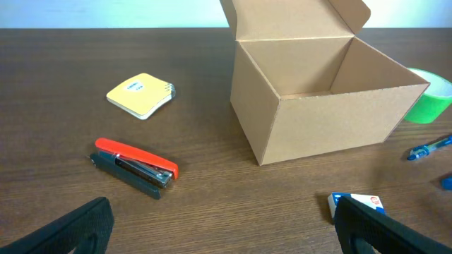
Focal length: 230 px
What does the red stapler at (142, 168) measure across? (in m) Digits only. 0.038
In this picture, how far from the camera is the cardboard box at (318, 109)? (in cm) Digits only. 24.0
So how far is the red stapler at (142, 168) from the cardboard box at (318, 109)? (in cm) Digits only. 19.8
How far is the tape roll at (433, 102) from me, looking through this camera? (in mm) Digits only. 338
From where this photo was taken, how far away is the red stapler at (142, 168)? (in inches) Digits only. 9.8
